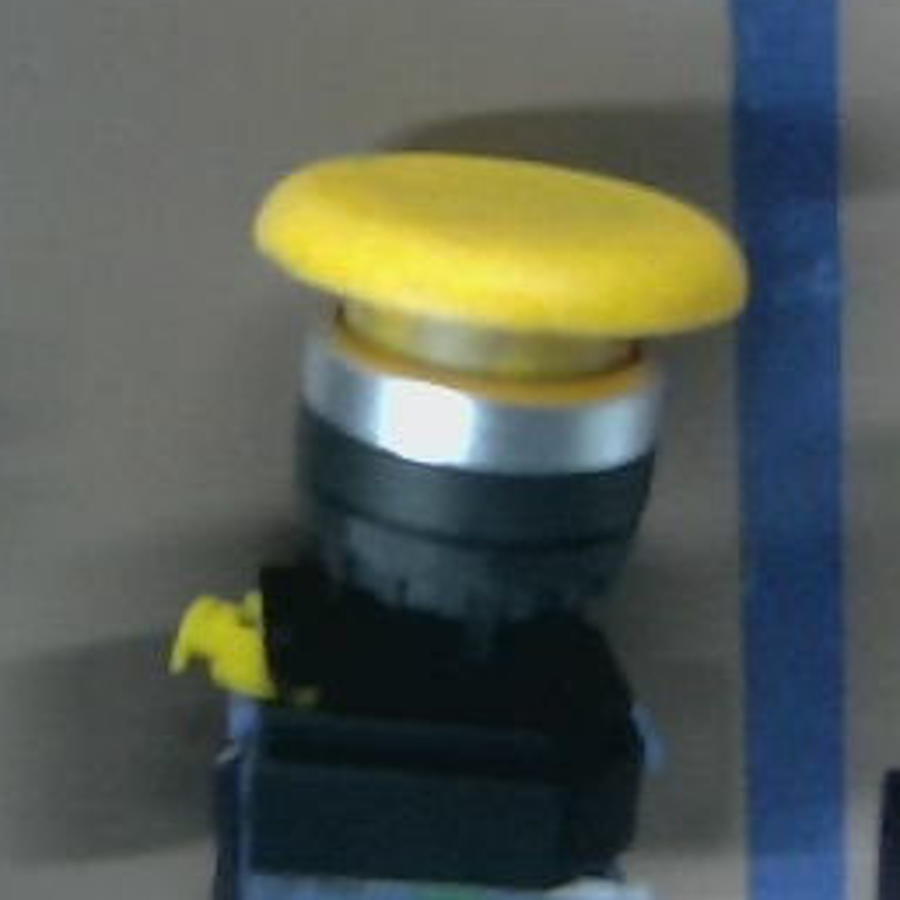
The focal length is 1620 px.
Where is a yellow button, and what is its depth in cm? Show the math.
Pixel: (464, 239)
Opposite edges: (257, 221), (745, 270)
Size in pixels = √((745 - 257)² + (270 - 221)²) = 490 px
True size ≈ 4.5 cm
Depth = focal length × true size / size in pixels = 1620 × 4.5 / 490 = 14.9 cm
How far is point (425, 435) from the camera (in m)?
0.14
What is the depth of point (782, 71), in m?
0.16
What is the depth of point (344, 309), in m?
0.15
